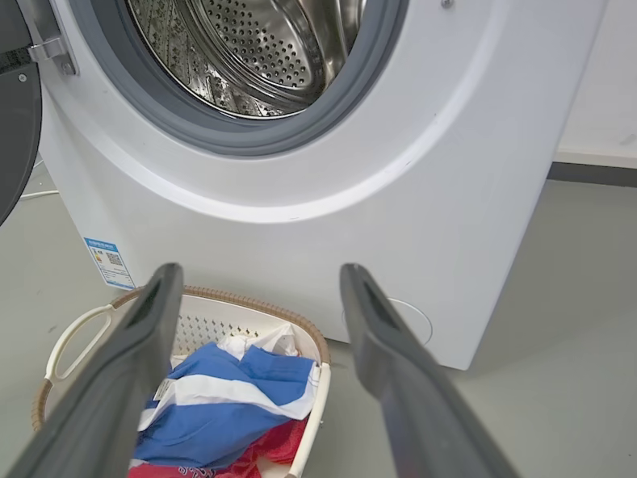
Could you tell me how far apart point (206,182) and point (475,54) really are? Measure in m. ~0.314 m
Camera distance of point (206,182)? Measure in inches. ~19.4 in
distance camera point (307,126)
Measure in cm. ~41.4 cm
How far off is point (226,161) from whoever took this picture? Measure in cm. ~46.9 cm
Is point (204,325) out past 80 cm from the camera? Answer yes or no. no
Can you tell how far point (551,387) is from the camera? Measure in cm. ~58.3 cm
